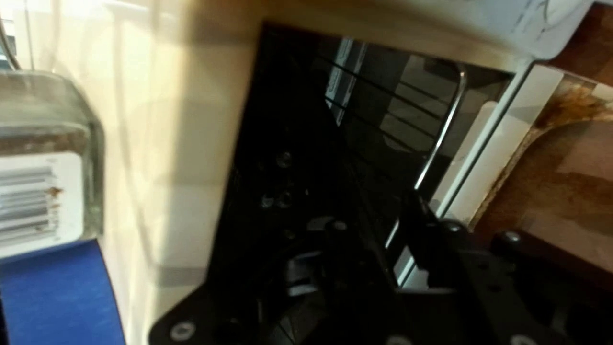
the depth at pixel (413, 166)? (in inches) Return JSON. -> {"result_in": 9.0}
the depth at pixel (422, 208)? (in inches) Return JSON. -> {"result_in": 5.7}
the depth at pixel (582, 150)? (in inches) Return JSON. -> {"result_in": 7.2}
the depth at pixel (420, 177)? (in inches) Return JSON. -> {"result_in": 8.5}
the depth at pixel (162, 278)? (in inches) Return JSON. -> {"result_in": 3.4}
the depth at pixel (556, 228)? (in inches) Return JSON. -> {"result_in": 7.7}
